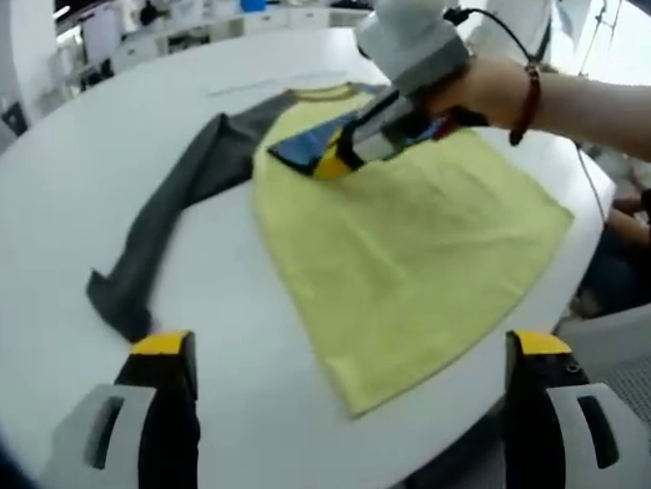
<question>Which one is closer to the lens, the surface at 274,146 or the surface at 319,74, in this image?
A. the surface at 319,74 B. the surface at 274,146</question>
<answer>B</answer>
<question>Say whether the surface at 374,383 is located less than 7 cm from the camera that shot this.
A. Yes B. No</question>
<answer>B</answer>
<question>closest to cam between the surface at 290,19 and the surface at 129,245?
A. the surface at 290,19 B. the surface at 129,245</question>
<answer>B</answer>
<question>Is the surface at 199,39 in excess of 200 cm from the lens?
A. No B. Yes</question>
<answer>B</answer>
